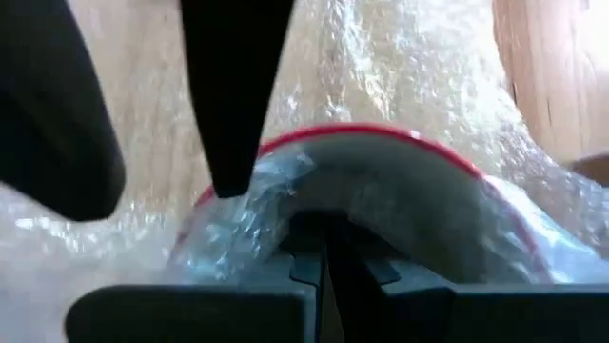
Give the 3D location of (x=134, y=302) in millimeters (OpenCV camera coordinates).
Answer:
(-18, 14, 33)

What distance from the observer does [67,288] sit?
0.14m

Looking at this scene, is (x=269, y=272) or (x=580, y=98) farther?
(x=580, y=98)

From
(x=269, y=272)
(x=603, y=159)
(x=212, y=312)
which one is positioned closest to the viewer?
(x=212, y=312)

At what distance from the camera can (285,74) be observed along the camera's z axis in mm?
151

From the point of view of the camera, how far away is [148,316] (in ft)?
0.11

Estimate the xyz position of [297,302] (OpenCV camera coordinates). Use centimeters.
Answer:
(-0.1, 1.4, 3.3)

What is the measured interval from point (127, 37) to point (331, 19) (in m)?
0.10

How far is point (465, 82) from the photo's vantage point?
0.488 ft

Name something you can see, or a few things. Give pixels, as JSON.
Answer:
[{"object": "mug", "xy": [381, 181]}]

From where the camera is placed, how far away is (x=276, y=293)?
0.03m

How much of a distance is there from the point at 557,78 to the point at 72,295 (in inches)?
9.85

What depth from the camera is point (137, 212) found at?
14.4cm

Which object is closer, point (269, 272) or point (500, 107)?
point (269, 272)

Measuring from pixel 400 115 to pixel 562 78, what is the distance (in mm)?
81

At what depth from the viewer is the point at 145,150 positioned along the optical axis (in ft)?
0.48

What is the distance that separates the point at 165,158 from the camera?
147 mm
